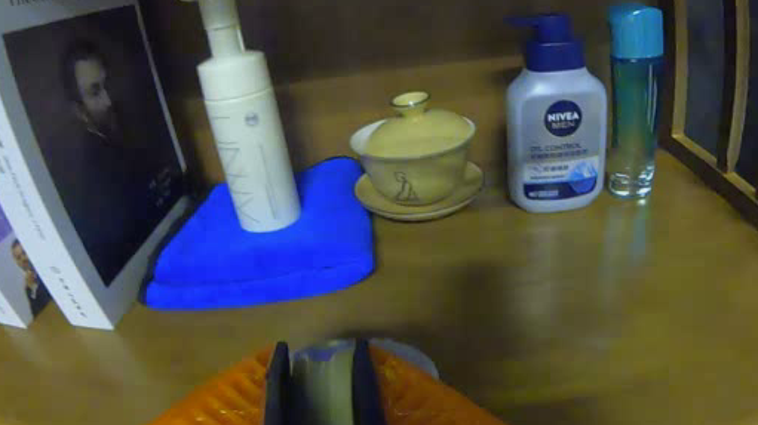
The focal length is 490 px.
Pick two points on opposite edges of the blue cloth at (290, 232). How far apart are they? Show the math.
Physical size ≈ 12.7 cm
Edges: (157, 258), (368, 218)
Size in pixels = √((368 - 157)² + (258 - 218)²) = 215 px
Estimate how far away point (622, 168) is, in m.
0.271
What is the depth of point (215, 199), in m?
0.343
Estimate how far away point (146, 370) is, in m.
0.208
